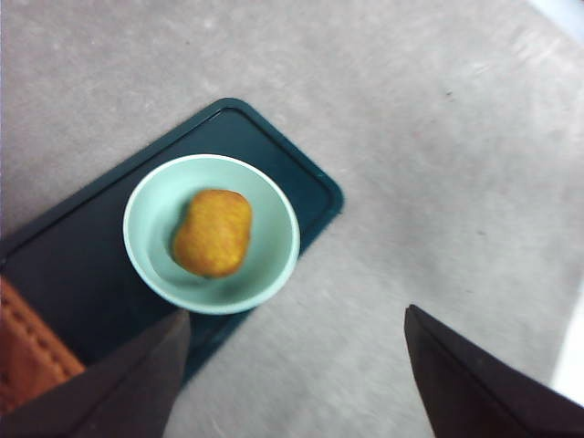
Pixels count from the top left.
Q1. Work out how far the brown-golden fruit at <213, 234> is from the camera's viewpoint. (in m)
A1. It's roughly 0.304 m from the lens.

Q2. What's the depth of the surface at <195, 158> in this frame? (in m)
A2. Somewhere near 0.316 m.

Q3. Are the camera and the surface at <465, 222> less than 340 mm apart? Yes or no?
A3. No.

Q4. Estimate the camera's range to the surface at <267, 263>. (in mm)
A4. The depth is 321 mm.

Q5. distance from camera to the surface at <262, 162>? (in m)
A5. About 0.401 m from the camera.

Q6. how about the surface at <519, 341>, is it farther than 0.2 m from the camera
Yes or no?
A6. Yes.

